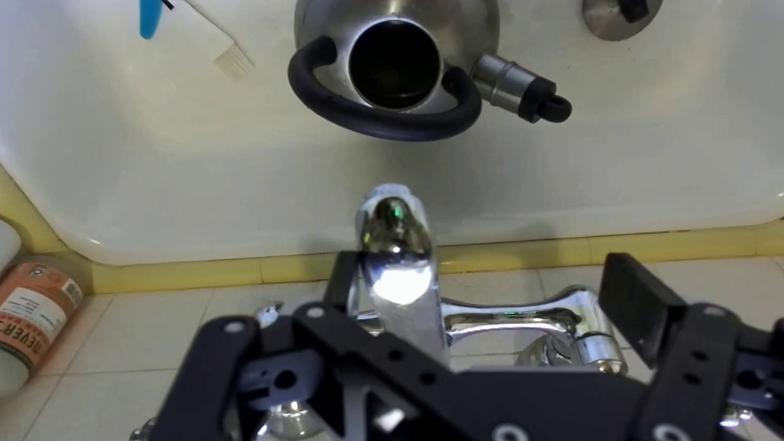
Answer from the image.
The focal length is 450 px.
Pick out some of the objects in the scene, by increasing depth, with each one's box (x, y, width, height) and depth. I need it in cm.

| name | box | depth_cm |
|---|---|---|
| stainless steel kettle | [288, 0, 283, 141] | 37.6 |
| white brush | [153, 0, 102, 83] | 45.8 |
| white sink | [0, 0, 784, 264] | 51.3 |

